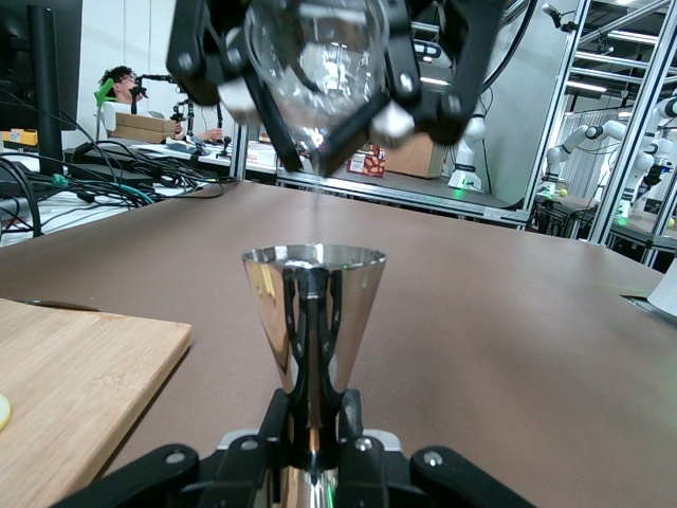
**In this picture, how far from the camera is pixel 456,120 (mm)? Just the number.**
196

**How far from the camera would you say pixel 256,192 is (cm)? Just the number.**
121.6

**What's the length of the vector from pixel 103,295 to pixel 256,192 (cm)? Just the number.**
83.0

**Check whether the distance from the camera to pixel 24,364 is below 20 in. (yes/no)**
Yes.

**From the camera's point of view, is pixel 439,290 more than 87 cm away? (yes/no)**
No.

